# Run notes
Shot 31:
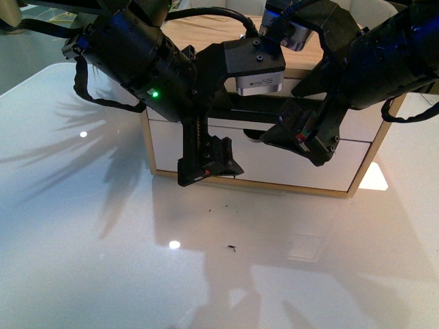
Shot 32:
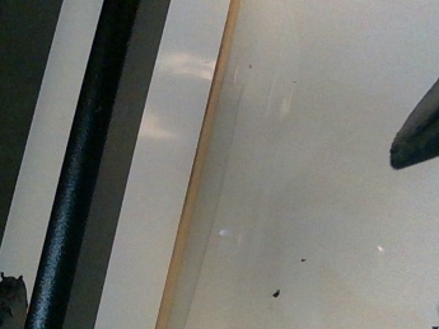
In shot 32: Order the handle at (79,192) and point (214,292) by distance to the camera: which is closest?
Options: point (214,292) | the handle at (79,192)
the handle at (79,192)
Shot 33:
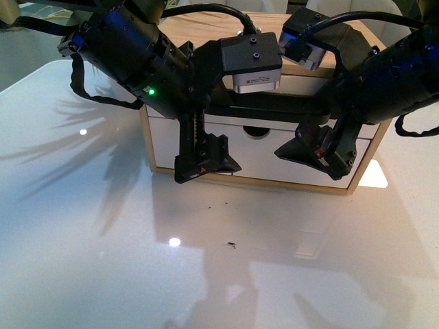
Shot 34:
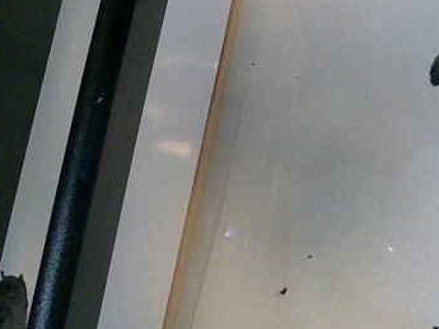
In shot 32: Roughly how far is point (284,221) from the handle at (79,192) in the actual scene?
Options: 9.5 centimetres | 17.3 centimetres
17.3 centimetres
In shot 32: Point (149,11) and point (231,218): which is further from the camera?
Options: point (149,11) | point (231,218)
point (231,218)
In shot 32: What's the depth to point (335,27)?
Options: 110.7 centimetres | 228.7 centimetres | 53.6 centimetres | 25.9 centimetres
25.9 centimetres
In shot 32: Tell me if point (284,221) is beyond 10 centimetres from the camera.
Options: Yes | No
Yes
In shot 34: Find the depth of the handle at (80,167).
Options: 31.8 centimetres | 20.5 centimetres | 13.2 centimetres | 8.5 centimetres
8.5 centimetres
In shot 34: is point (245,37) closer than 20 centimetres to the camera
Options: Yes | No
No
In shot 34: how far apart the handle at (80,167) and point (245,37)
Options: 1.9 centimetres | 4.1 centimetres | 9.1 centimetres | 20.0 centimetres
20.0 centimetres
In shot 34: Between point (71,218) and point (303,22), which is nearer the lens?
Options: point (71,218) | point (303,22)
point (71,218)
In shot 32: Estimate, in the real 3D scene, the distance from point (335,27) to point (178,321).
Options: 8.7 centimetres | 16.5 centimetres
16.5 centimetres
